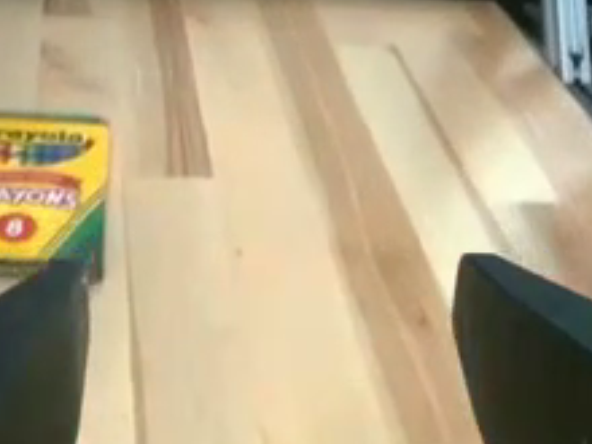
1. Ranking the spot at pixel (469, 294) and the spot at pixel (413, 281) by distance from the camera, which comes out farther? Use a full sentence.
Of the spot at pixel (469, 294) and the spot at pixel (413, 281), the camera is farther from the spot at pixel (413, 281).
2. What depth would a depth sensor at the camera report for the table at (254, 243)? Give it in cm. Use a full sentence.
Relative to the camera, the table at (254, 243) sits at a depth of 38.7 cm.
3. Which one is farther, camera-wise: the spot at pixel (262, 49) or the spot at pixel (520, 283)? Use a full sentence.
In this photo, of the spot at pixel (262, 49) and the spot at pixel (520, 283), the more distant one is the spot at pixel (262, 49).
4. Is it the case that the spot at pixel (442, 278) is closer to the camera than the spot at pixel (453, 396)? Answer yes or no.
no
